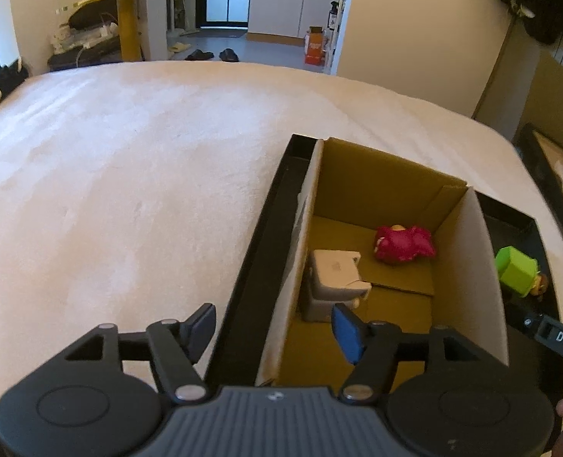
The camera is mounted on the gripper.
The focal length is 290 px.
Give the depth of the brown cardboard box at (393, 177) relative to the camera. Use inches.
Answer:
9.5 inches
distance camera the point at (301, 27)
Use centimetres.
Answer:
213.6 centimetres
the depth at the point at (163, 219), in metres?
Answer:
0.284 metres
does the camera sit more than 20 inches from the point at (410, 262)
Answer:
no
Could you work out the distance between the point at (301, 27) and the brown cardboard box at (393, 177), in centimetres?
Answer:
260.6 centimetres
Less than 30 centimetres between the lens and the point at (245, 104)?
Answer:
no
